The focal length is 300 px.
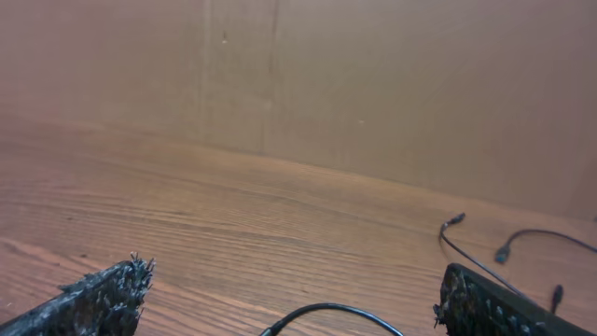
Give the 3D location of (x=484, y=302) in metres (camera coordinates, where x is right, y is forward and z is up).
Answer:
(0.047, 0.074, -0.034)

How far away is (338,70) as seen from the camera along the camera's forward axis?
0.562 metres

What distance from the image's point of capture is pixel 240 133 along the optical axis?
64.9cm

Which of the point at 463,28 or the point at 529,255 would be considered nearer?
the point at 529,255

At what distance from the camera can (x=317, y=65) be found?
0.567m

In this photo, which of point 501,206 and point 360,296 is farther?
point 501,206

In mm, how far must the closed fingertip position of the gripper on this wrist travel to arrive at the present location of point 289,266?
281

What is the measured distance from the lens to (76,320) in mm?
65

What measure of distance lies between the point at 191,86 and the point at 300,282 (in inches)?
18.67

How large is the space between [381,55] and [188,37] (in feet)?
1.227

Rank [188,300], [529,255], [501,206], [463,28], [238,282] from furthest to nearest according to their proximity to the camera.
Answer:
[501,206] > [463,28] > [529,255] > [238,282] > [188,300]

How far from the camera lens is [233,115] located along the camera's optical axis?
2.094 ft

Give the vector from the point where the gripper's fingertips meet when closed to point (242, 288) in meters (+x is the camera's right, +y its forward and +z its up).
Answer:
(-0.056, 0.229, -0.096)

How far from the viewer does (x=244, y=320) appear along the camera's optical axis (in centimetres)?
29.0

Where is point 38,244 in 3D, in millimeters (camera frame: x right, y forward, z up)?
(-295, 344, -89)

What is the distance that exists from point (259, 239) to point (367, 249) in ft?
0.483

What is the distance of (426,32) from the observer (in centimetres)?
50.9

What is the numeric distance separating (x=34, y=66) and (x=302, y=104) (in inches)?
25.17

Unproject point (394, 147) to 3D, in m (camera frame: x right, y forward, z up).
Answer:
(0.192, 0.592, 0.039)

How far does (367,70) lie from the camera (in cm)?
55.1

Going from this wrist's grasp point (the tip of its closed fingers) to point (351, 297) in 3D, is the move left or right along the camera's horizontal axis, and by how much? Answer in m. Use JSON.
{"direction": "right", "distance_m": 0.061}

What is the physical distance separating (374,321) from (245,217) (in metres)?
0.220

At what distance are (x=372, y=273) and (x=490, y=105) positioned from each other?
14.96 inches

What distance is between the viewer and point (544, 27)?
473mm

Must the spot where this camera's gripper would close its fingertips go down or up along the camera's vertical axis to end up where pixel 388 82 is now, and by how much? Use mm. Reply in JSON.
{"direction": "up", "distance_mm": 188}

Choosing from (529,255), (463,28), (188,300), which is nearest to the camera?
(188,300)

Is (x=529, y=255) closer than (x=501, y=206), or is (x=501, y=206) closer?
(x=529, y=255)
